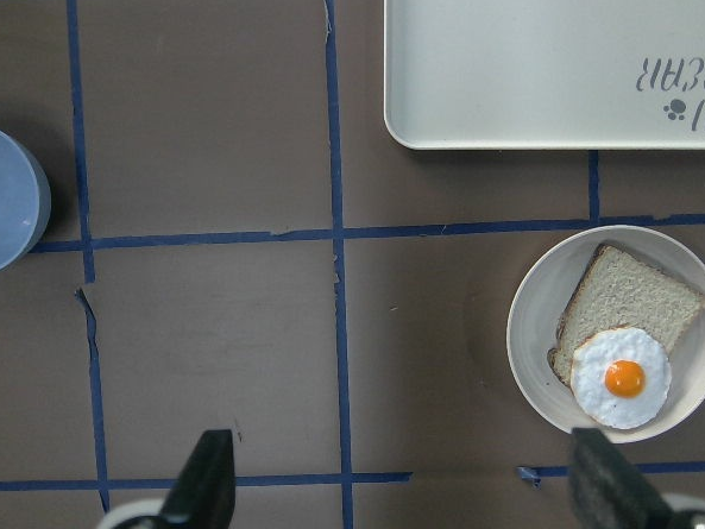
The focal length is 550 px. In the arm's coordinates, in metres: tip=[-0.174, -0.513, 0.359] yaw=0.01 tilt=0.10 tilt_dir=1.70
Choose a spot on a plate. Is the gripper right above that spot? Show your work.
Plate: at (545, 291)
Going straight down, the gripper lands at: (375, 300)
Gap right in the picture ≈ 0.158 m
Gap up in the picture ≈ 0.006 m
Picture right, in the arm's axes = (cos(yaw), sin(yaw)) = (cos(0.01), sin(0.01)) = (1.000, 0.010)
Picture up, in the arm's axes = (-sin(yaw), cos(yaw)) = (-0.010, 1.000)
Move = gap right · picture right + gap up · picture up = 0.158 · (1.000, 0.010) + 0.006 · (-0.010, 1.000) = (0.158, 0.008) m
New position = tip + move = (-0.174, -0.513) + (0.158, 0.008) = (-0.016, -0.505) m
Length of the move = √(0.158² + 0.008²) = 0.158 m
Lined up (within 0.02 m)? 0.158 ≥ 0.02, so no
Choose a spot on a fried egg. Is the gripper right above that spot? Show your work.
Fried egg: at (621, 367)
Going straight down, the gripper lands at: (375, 300)
Gap right in the picture ≈ 0.215 m
Gap up in the picture ≈ -0.060 m
Picture right, in the arm's axes = (cos(yaw), sin(yaw)) = (cos(0.01), sin(0.01)) = (1.000, 0.010)
Picture up, in the arm's axes = (-sin(yaw), cos(yaw)) = (-0.010, 1.000)
Move = gap right · picture right + gap up · picture up = 0.215 · (1.000, 0.010) + (-0.060) · (-0.010, 1.000) = (0.216, -0.058) m
New position = tip + move = (-0.174, -0.513) + (0.216, -0.058) = (0.042, -0.571) m
Length of the move = √(0.216² + (-0.058)²) = 0.224 m
Lined up (within 0.02 m)? 0.224 ≥ 0.02, so no
